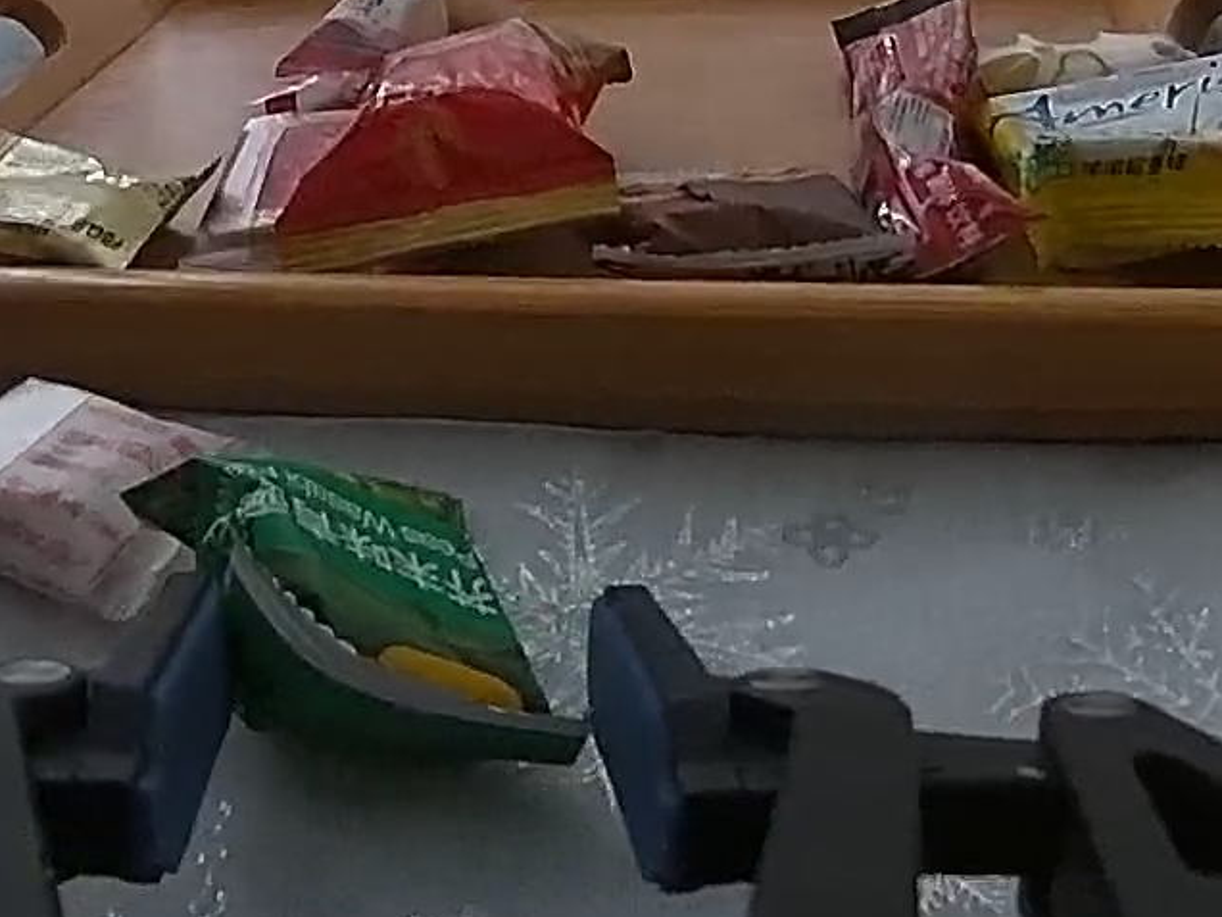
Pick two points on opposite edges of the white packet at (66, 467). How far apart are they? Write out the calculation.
Actual size ~ 3.0 cm
Edges: (21, 583), (95, 395)
Size in the image = sqrt((95 - 21)**2 + (583 - 395)**2) = 202 px
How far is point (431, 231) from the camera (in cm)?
25.5
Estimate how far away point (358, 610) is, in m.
0.141
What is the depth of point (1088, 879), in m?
0.069
